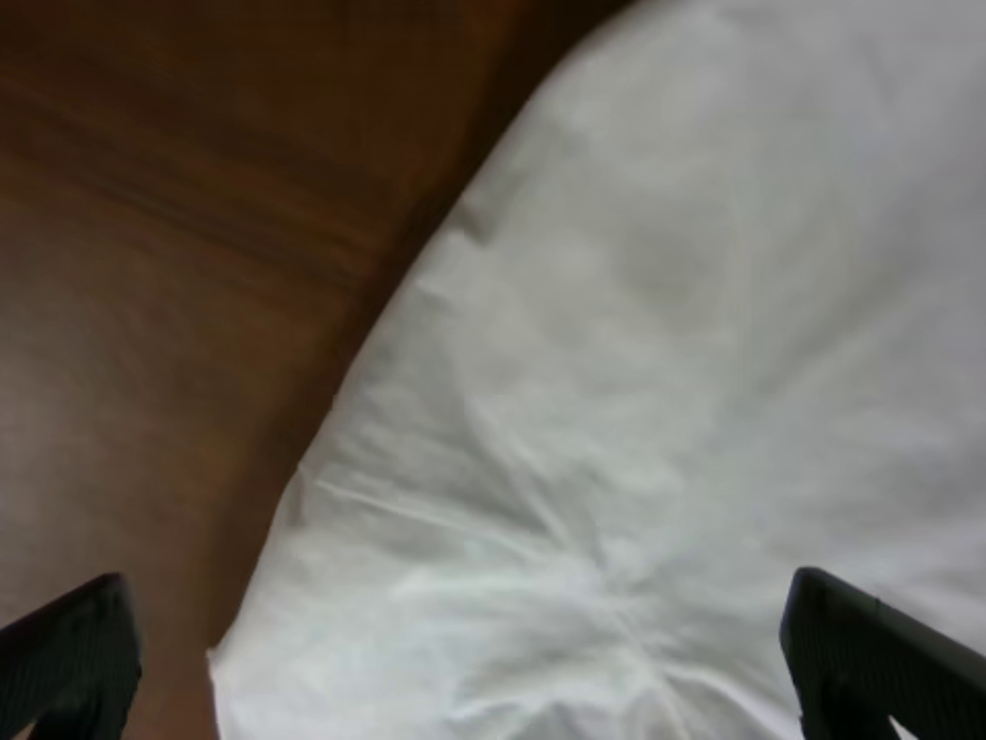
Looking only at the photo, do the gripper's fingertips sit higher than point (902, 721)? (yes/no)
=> Yes.
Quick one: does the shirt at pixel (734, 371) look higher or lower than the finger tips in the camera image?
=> The shirt at pixel (734, 371) is higher in the camera image.
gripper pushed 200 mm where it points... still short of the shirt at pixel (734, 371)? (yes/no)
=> No
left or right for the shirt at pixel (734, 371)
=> Going by the photo, right.
